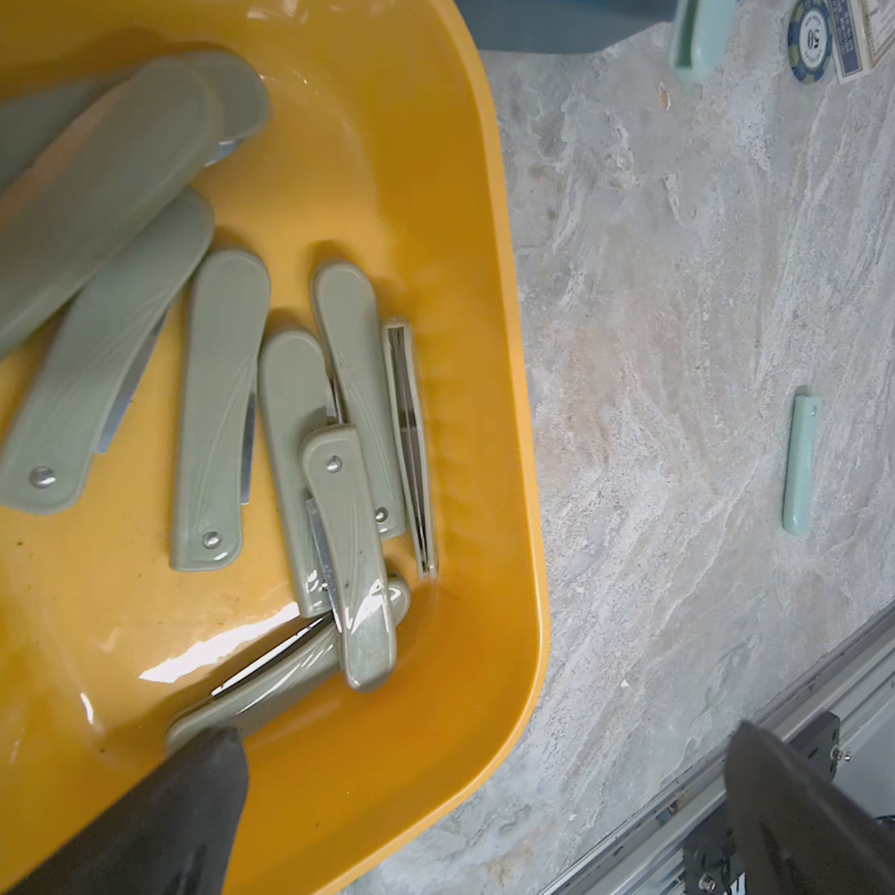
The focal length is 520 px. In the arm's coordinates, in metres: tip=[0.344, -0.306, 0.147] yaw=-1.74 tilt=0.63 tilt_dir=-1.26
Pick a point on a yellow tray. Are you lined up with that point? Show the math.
Yellow tray: at (1, 646)
Going straight down, the gripper lands at: (314, 540)
Error right in the picture ≈ -0.089 m
Error up in the picture ≈ -0.011 m
Picture right, in the arm's axes = (cos(yaw), sin(yaw)) = (cos(-1.74), sin(-1.74)) = (-0.168, -0.986)
Picture up, in the arm's axes = (-sin(yaw), cos(yaw)) = (0.986, -0.168)
Move = error right * picture right + error up * picture up = -0.089 * (-0.168, -0.986) + (-0.011) * (0.986, -0.168) = (0.004, 0.090) m
Goal = tip + move = (0.344, -0.306) + (0.004, 0.090) = (0.348, -0.216) m
Length of the move = sqrt(0.004^2 + 0.090^2) = 0.090 m
Lined up (within 0.02 m)? 0.090 >= 0.02, so no
